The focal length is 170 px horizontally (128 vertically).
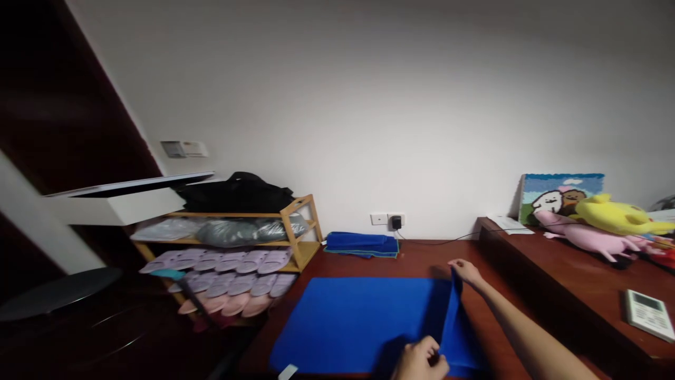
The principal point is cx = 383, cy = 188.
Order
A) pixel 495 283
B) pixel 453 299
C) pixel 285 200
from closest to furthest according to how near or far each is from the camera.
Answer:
pixel 453 299
pixel 495 283
pixel 285 200

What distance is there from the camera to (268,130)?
1.031 m

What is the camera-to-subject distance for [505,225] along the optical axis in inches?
29.94

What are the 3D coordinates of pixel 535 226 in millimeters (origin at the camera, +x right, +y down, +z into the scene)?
(686, 227, 763)

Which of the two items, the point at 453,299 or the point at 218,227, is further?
the point at 218,227

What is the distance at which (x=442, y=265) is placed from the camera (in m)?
0.719

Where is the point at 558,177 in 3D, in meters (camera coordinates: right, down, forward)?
(0.766, -0.064, 0.739)

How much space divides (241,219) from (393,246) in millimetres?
688

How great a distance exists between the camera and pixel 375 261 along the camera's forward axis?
0.750 m

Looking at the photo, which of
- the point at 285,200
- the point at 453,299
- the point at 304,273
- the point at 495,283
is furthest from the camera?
the point at 285,200

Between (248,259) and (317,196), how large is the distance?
0.498 m

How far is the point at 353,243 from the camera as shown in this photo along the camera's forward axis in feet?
2.773

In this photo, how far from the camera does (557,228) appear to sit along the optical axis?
66.8 cm

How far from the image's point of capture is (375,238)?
2.823 feet

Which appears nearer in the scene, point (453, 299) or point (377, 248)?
point (453, 299)

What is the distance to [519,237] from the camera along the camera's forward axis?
2.303ft

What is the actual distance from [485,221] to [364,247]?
616 millimetres

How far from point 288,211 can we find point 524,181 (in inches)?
39.27

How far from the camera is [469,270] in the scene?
51.2 cm

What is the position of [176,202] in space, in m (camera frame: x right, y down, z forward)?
(-0.848, 0.073, 0.695)

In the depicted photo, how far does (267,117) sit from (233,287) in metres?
1.235

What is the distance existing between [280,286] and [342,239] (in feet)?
1.262

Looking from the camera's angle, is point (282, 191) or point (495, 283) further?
point (282, 191)
